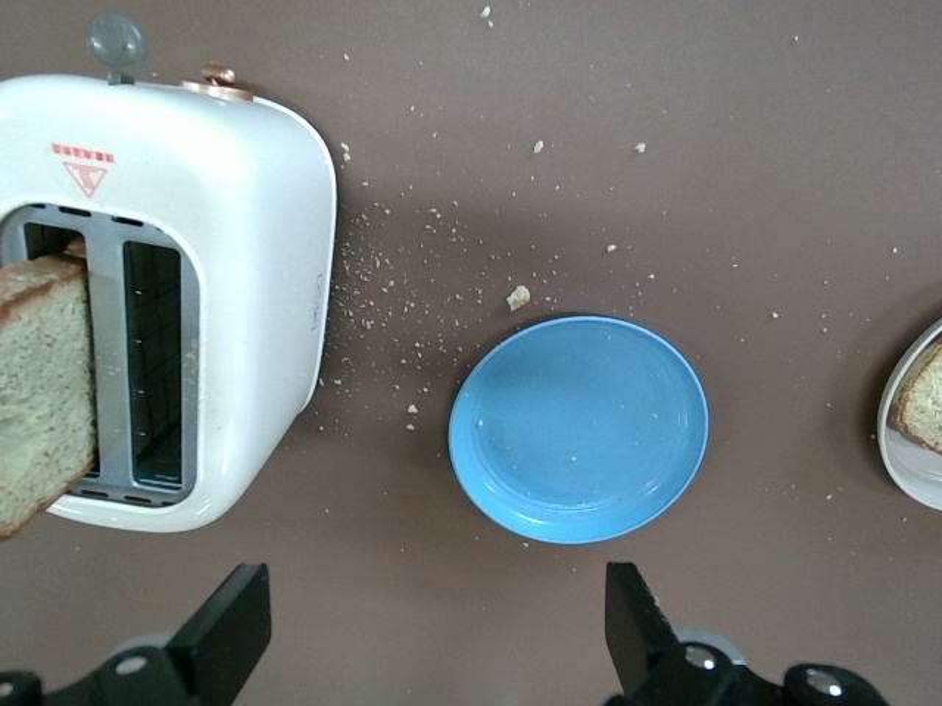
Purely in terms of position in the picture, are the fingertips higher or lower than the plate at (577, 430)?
Lower.

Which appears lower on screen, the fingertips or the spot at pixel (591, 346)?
The fingertips.

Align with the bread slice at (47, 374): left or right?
Left.

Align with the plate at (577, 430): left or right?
Right.

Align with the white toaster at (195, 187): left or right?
Left.

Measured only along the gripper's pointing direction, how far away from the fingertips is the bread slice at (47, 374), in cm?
8.4cm.

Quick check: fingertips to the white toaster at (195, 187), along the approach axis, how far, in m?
0.082m.

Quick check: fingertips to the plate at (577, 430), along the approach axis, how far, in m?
0.288m.

